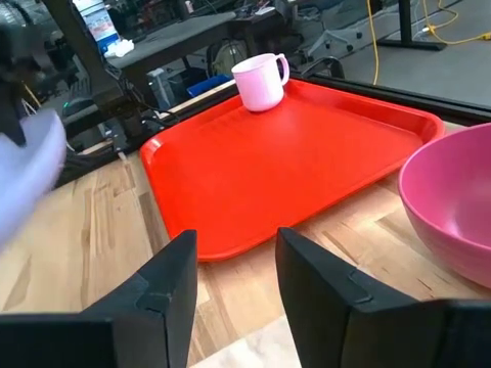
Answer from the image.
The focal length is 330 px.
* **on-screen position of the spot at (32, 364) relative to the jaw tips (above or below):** below
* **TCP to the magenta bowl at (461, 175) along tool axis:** 17.2 centimeters
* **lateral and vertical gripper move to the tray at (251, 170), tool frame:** 5.9 centimeters right / 9.9 centimeters down
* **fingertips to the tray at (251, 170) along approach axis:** 37.6 centimeters
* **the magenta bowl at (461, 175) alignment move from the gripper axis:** 21.1 centimeters right / 3.6 centimeters down
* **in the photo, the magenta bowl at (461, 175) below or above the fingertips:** above
